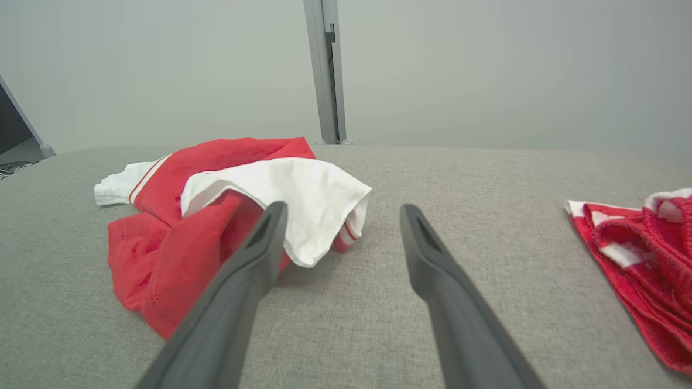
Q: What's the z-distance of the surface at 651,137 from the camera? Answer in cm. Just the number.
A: 57.1
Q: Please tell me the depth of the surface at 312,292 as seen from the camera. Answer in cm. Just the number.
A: 20.2
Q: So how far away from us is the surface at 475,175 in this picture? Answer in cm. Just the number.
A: 32.0
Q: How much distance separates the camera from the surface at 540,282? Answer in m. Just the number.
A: 0.196
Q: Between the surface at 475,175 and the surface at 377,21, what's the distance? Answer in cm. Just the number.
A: 41.7
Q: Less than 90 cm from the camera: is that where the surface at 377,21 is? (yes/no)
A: yes
